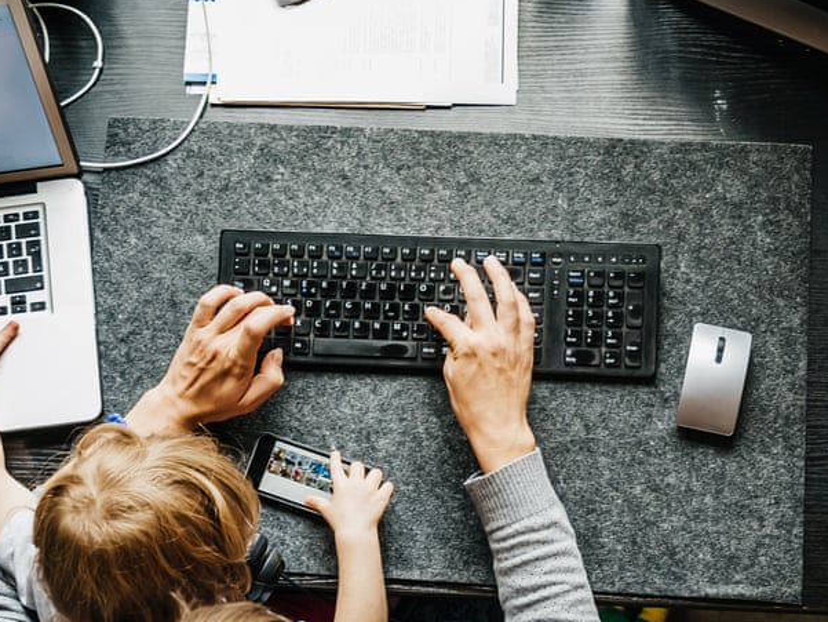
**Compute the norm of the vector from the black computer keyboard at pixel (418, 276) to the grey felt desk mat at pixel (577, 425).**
The distance is about 20.1 cm.

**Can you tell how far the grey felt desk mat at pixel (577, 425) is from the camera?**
Approximately 141.2 cm.

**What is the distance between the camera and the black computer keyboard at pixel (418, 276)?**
The camera is 143.6 cm from the black computer keyboard at pixel (418, 276).

